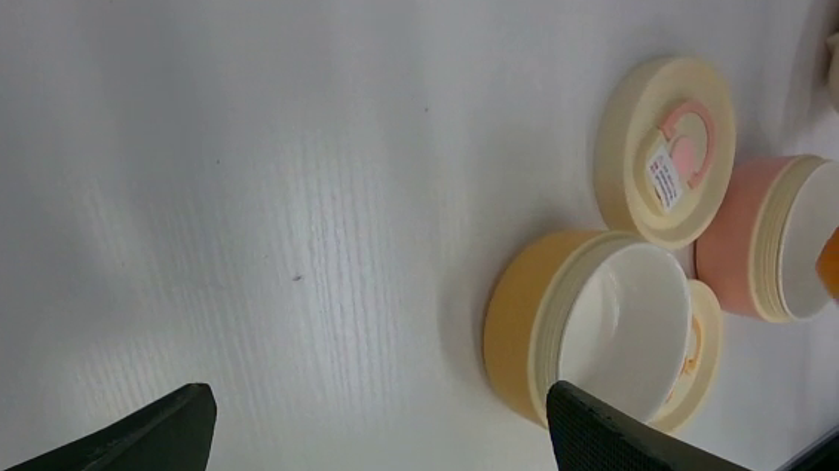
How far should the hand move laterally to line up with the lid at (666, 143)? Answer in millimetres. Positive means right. +172
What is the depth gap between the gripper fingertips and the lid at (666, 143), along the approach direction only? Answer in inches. 8.8
